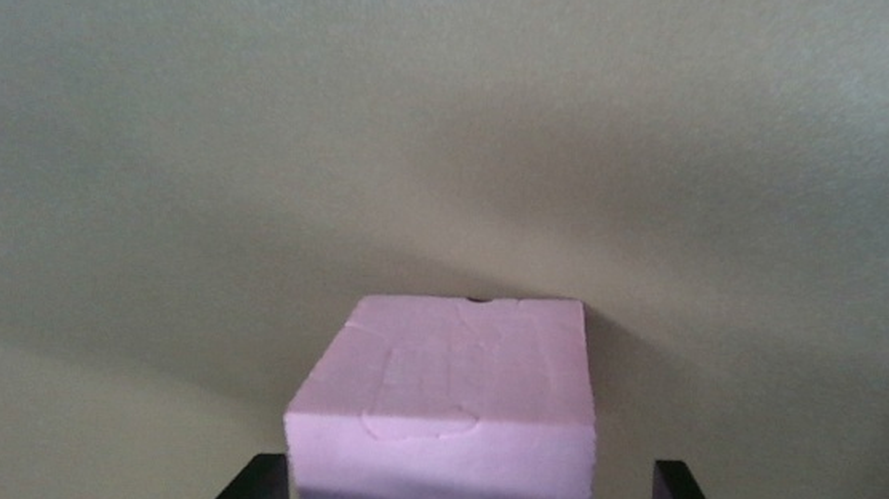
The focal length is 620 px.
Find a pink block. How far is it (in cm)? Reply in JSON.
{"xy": [448, 440], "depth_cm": 12.1}
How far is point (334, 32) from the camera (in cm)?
15.3
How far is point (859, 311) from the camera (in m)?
0.168
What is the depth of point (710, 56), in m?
0.148
